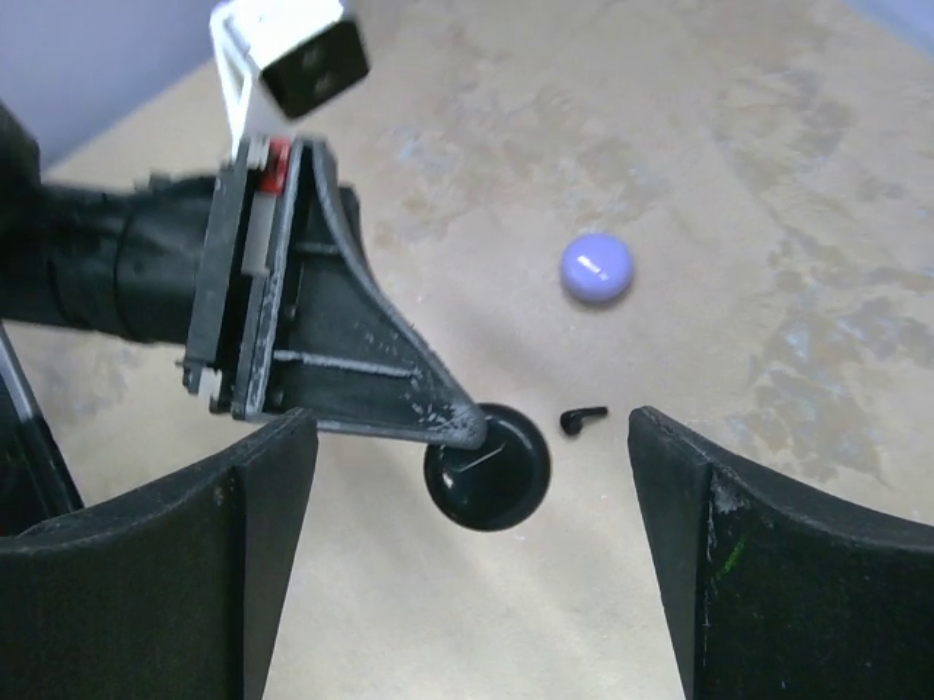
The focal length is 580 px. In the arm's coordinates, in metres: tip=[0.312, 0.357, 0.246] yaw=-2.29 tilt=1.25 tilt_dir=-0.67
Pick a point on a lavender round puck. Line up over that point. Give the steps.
Lavender round puck: at (599, 270)
Where the gripper would land: (499, 463)
Gap right in the image ≈ 0.056 m
Gap up in the image ≈ 0.154 m
Image right, in the arm's axes = (cos(yaw), sin(yaw)) = (cos(-2.29), sin(-2.29)) = (-0.659, -0.752)
Image up, in the arm's axes = (-sin(yaw), cos(yaw)) = (0.752, -0.659)
Move = gap right · image right + gap up · image up = 0.056 · (-0.659, -0.752) + 0.154 · (0.752, -0.659) = (0.079, -0.144) m
Target = tip + move = (0.312, 0.357) + (0.079, -0.144) = (0.391, 0.213) m
Distance to move = √(0.079² + (-0.144)²) = 0.164 m
Lined up to begin with (within 0.02 m)? 0.164 ≥ 0.02, so no
